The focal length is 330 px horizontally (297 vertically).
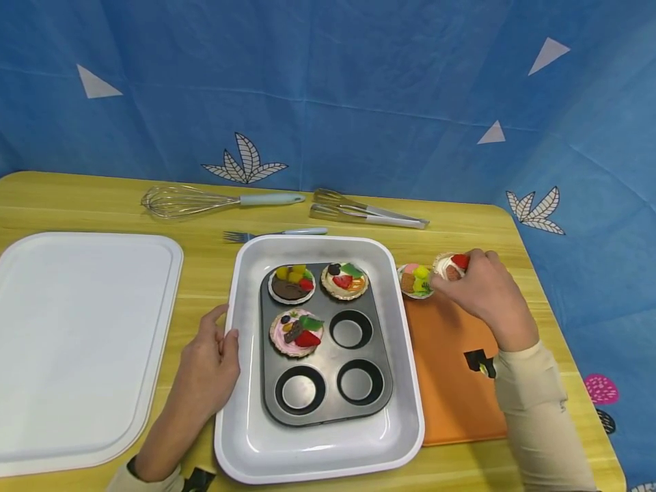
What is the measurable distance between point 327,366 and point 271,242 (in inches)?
9.23

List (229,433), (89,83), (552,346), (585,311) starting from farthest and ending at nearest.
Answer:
(585,311), (552,346), (89,83), (229,433)

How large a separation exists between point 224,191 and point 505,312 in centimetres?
53.7

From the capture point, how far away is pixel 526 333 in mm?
355

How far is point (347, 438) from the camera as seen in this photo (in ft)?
1.461

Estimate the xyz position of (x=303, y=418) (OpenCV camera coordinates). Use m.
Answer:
(-0.032, 0.254, 0.444)

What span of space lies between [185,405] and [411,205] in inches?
22.00

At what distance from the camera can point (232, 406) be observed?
43.7cm

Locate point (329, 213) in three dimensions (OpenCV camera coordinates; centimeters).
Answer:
(0.4, -7.1, 65.2)

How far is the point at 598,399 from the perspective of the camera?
0.593 m

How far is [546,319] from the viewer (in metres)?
0.598

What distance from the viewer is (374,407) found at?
46.1 centimetres

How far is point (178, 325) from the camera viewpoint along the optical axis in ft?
1.658

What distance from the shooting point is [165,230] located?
60.2 centimetres

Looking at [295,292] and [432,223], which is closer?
[295,292]

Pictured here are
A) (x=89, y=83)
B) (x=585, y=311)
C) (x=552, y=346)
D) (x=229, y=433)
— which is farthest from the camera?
(x=585, y=311)

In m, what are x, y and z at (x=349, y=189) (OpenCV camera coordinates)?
(0.045, -0.133, 0.694)

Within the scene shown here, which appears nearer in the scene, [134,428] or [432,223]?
[134,428]

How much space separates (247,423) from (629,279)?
0.664 m

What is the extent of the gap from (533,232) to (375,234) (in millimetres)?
369

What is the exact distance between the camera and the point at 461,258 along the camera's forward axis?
465 mm

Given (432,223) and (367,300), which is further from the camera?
(432,223)

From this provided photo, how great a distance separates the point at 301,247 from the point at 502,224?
17.70 inches
